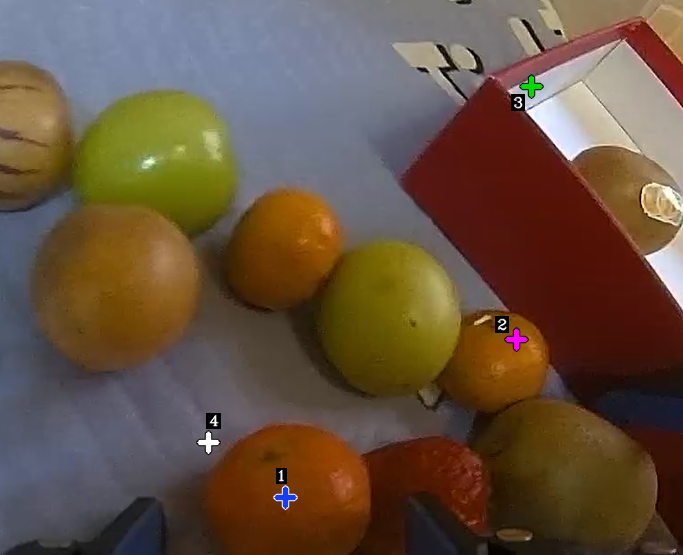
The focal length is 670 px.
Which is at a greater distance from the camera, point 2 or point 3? Point 3 is the farther one.
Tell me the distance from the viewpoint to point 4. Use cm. 17.7cm.
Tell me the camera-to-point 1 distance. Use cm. 14.2cm or so.
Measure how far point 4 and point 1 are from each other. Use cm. Close to 4.3cm.
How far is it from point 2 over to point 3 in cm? I'd say 13.8cm.
